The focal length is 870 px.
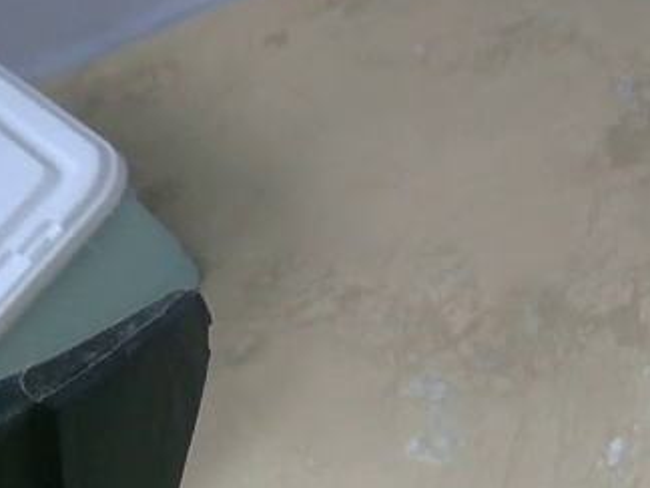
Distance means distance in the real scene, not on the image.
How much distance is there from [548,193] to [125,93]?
0.40m

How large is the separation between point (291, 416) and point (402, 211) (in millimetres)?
160

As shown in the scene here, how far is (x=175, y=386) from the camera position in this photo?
14.0 cm

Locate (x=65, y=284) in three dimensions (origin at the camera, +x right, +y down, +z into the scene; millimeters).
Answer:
(-154, 24, 563)

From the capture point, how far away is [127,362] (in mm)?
120

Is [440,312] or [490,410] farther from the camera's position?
[440,312]

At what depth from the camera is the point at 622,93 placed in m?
0.59

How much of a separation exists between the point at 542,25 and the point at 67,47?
0.45m

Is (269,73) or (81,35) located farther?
(81,35)

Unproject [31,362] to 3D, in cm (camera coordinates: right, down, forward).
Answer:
(-17.6, 7.2, 57.2)

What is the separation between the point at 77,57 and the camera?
0.85 metres

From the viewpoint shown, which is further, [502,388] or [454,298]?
[454,298]

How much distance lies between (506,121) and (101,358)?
541mm

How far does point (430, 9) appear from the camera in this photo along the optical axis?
2.307 feet

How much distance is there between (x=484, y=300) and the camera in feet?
1.85

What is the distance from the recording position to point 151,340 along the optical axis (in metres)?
0.13

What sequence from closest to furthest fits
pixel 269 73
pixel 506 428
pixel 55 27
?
pixel 506 428, pixel 269 73, pixel 55 27

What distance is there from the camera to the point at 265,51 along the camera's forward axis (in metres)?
0.76

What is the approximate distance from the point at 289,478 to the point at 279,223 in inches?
7.48

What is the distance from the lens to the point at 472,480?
0.51 m

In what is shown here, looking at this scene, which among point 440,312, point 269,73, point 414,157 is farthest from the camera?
point 269,73

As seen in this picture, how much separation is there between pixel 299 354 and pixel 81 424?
499 mm

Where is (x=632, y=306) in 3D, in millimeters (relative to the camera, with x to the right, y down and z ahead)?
(191, 39, 519)
